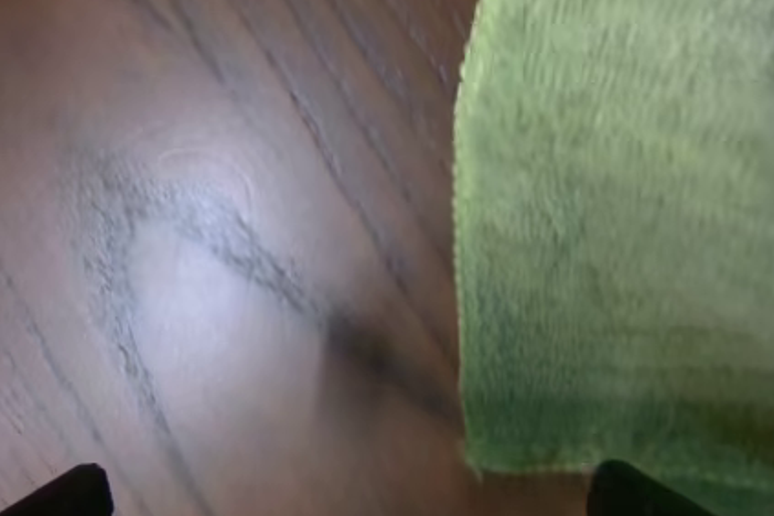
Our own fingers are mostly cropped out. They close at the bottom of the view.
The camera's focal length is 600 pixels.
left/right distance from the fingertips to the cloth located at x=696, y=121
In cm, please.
6.2 cm to the right
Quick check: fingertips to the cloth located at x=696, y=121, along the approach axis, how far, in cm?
3.5 cm
